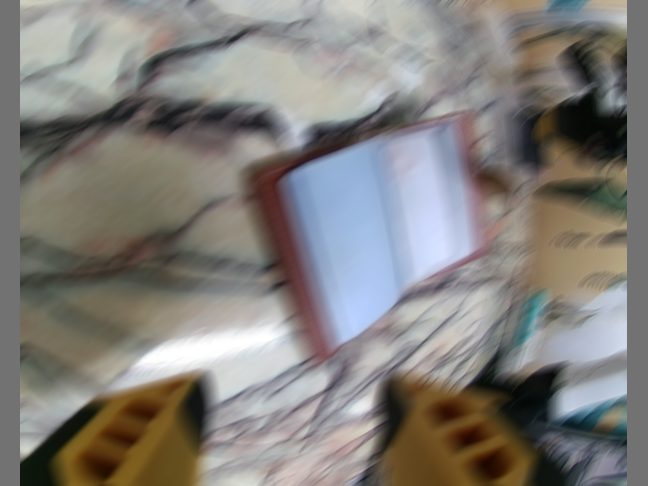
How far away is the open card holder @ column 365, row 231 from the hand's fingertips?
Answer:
0.094 m
